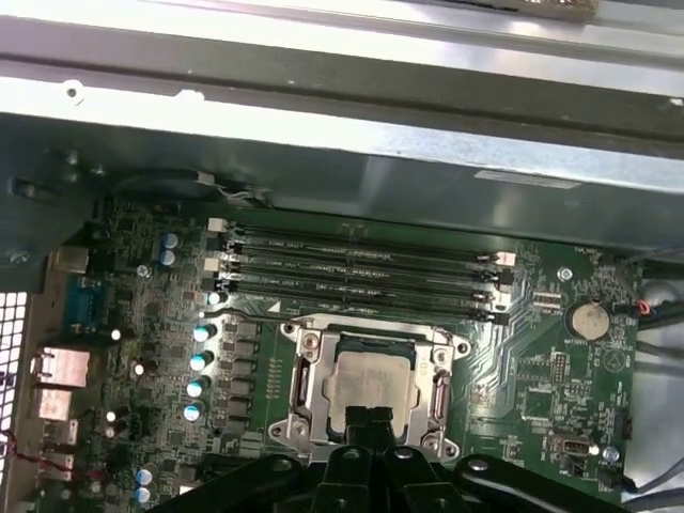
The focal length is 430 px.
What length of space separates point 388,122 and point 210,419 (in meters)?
0.199

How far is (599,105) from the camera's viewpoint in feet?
0.267

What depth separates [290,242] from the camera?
229 millimetres

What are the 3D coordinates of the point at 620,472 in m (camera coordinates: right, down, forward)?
(0.153, 0.115, 0.228)

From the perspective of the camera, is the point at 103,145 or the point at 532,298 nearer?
the point at 103,145

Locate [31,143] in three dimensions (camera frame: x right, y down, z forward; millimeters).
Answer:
(-103, -39, 140)

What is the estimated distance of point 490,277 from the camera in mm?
220

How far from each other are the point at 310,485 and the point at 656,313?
0.761ft

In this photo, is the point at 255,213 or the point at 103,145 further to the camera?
the point at 255,213

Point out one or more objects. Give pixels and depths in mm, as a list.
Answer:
- silver cpu cover (307, 379): 222 mm

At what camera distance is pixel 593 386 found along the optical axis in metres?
0.230

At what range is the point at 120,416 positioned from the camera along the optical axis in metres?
0.218

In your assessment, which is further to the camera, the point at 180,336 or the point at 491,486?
the point at 180,336

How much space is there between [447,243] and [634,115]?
0.489 feet

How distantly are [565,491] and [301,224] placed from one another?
0.168 metres

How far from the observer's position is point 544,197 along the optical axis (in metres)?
0.145

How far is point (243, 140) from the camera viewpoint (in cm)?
8.3

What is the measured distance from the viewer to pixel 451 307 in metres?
0.228
